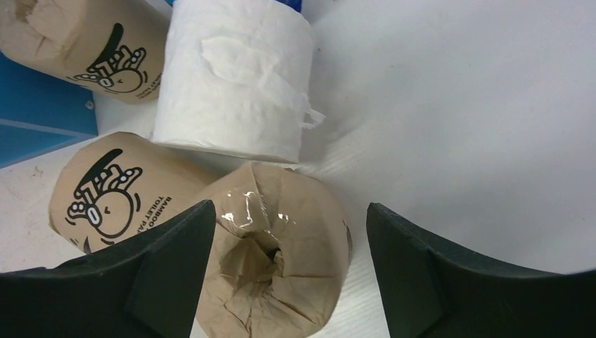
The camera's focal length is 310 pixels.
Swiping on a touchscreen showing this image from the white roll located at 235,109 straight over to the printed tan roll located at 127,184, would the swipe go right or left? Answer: left
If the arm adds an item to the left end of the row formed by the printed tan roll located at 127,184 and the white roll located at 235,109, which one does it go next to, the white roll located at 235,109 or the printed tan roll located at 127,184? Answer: the printed tan roll
